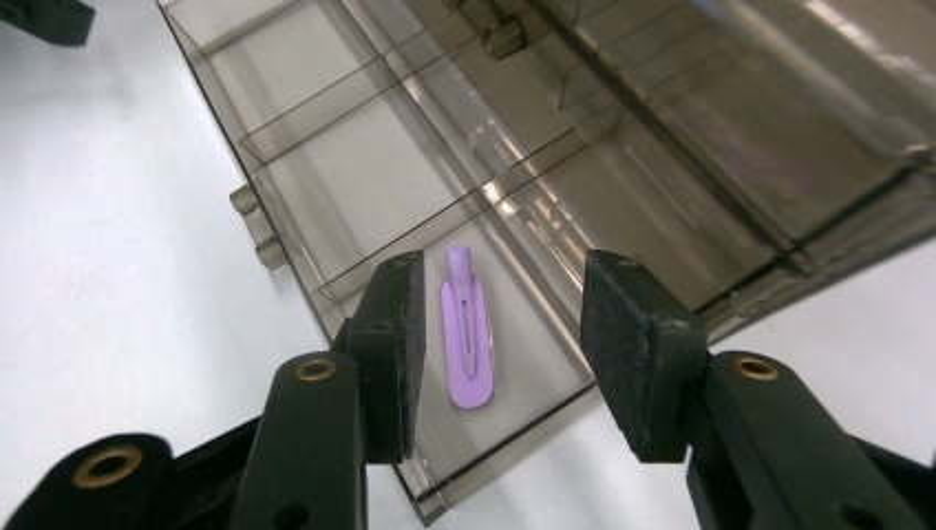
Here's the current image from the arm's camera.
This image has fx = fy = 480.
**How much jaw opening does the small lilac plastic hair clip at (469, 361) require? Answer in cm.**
1.4 cm.

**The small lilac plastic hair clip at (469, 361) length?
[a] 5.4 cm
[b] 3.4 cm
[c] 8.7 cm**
a

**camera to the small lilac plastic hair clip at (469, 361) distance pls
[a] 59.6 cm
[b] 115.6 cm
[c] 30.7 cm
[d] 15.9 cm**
d

